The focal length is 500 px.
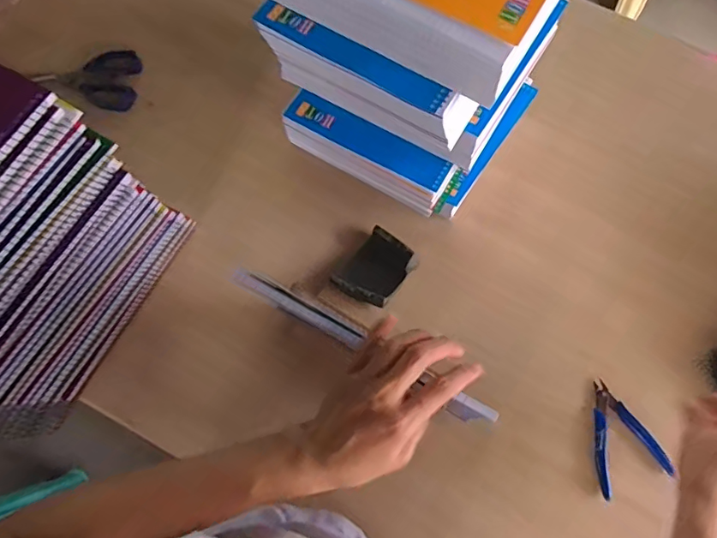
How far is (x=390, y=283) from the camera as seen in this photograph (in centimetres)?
63.7

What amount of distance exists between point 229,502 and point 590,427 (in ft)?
1.420

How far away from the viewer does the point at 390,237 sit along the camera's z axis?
653 millimetres

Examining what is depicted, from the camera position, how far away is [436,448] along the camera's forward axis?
0.626 m

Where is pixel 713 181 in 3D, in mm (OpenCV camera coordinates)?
(551, -136, 735)

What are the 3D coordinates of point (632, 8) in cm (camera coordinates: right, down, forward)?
(113.5, -107.9, 198.8)

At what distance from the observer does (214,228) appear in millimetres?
720

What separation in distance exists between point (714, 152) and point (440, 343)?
2.118ft

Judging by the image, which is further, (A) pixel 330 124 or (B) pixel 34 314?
(A) pixel 330 124

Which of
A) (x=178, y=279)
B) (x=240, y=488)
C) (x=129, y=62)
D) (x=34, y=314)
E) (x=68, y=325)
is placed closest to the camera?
(x=240, y=488)

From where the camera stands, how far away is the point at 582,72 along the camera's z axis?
792mm

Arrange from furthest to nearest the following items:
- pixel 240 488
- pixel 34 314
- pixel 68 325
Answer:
pixel 68 325
pixel 34 314
pixel 240 488

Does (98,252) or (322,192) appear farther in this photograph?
(322,192)

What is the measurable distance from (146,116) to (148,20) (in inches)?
14.64

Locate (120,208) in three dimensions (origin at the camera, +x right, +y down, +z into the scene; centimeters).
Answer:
(-24.7, -6.3, 55.3)

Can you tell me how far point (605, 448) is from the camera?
57.8 cm

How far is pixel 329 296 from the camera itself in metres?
0.647

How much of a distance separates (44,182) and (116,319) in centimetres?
24.5

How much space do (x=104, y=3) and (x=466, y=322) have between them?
2.824ft

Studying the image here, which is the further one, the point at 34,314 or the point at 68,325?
the point at 68,325

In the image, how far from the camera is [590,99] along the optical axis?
795mm

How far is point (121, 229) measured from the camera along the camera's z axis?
1.873 feet

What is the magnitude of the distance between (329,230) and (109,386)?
1.157 feet
